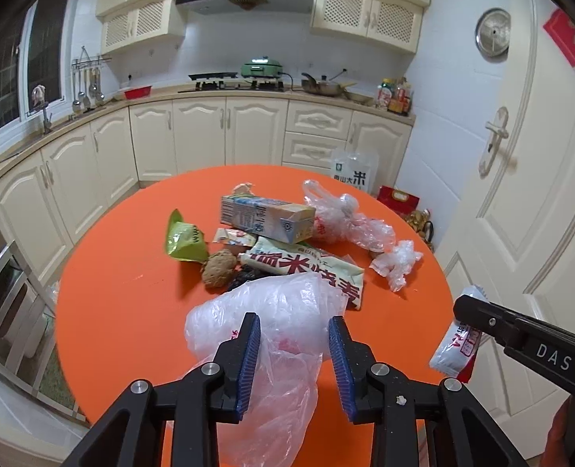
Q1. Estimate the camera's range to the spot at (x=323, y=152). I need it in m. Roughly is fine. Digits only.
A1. 1.6

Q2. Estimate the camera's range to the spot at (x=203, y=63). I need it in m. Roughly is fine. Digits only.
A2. 1.7

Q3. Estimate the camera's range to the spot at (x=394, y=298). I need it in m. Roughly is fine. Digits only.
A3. 0.3

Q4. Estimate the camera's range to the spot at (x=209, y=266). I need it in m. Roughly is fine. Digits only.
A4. 0.3

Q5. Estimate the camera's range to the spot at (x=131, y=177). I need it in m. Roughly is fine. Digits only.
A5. 1.8

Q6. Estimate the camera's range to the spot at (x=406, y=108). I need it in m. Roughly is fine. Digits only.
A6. 1.4

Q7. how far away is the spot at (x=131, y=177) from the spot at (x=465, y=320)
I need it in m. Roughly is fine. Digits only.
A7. 2.2

